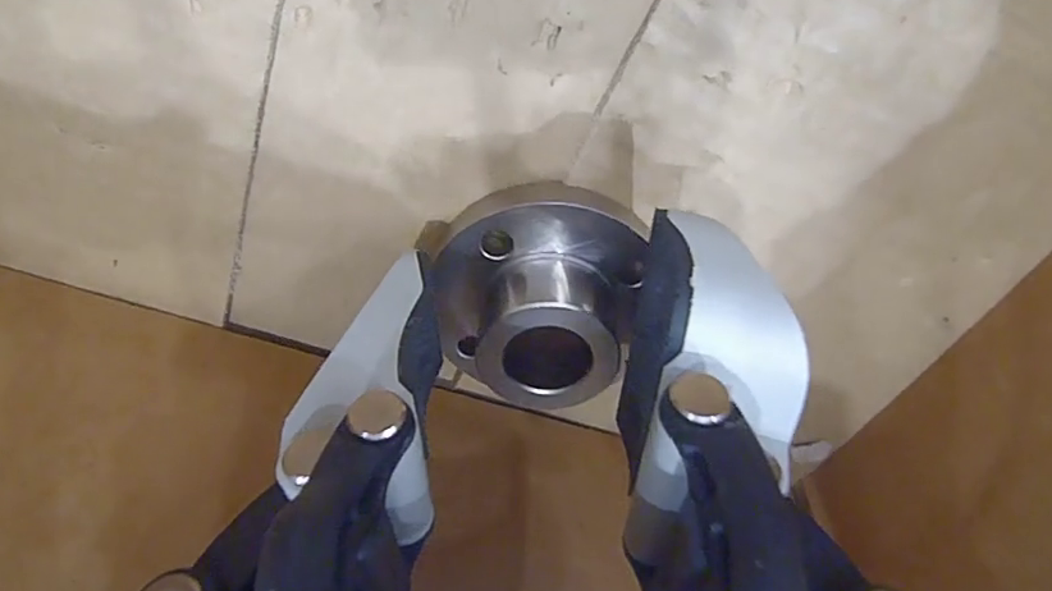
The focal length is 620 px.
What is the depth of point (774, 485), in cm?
7.8
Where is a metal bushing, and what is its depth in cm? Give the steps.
Location: (536, 274)
Opposite edges: (505, 398), (551, 183)
Span in pixels = √((551 − 505)² + (398 − 183)²) = 220 px
Actual span ≈ 4.6 cm
Distance = focal length × actual span ÷ span in pixels = 620 × 4.6 ÷ 220 = 13.0 cm
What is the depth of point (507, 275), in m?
0.122
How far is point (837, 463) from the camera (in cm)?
17.9
